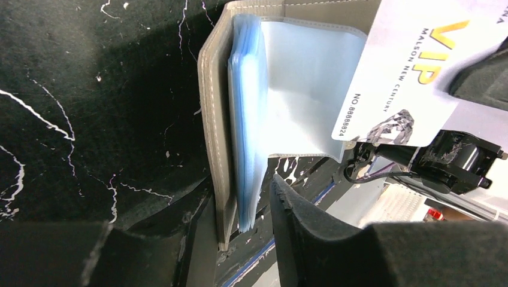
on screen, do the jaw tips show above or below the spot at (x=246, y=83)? below
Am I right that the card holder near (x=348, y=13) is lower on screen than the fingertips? no
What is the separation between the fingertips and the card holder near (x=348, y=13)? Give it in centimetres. 10.5 centimetres
